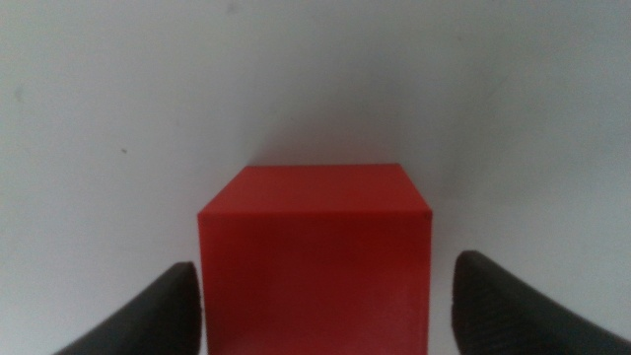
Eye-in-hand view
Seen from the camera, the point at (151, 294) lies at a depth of 9.6 cm.
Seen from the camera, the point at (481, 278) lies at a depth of 10.0 cm.
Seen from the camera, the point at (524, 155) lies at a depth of 14.6 cm.
